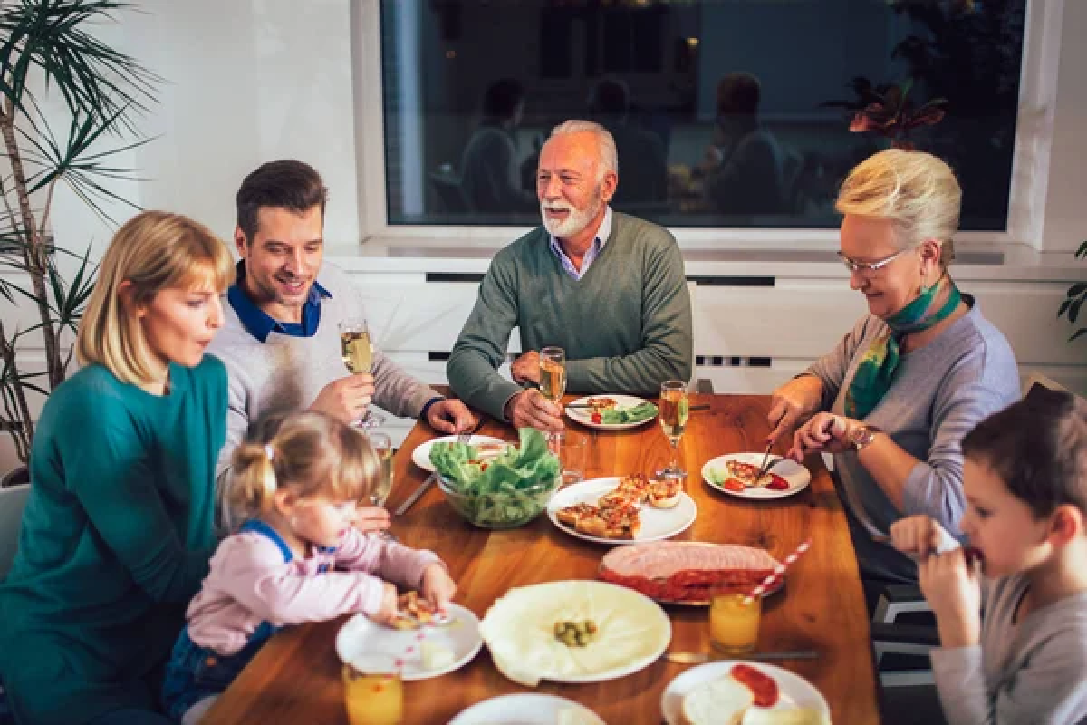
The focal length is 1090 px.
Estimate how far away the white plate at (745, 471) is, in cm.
210.5
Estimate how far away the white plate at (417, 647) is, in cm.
149.0
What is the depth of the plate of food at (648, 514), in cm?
191.6
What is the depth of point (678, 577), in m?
1.68
